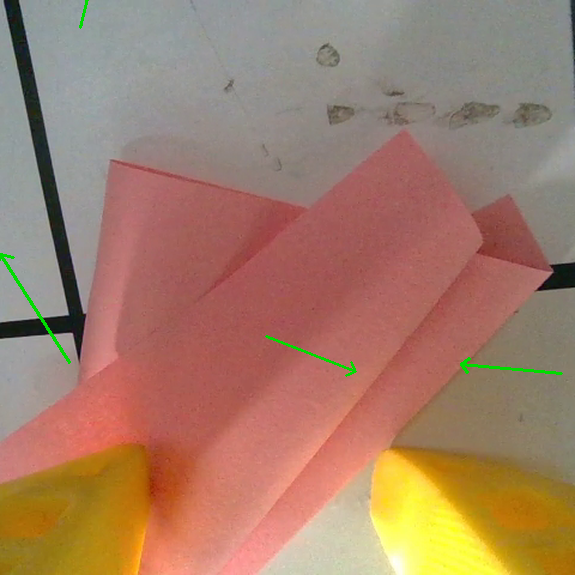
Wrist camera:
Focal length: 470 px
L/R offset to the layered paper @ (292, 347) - 0.004 meters right
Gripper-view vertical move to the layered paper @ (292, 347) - up
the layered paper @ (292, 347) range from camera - 0.079 meters
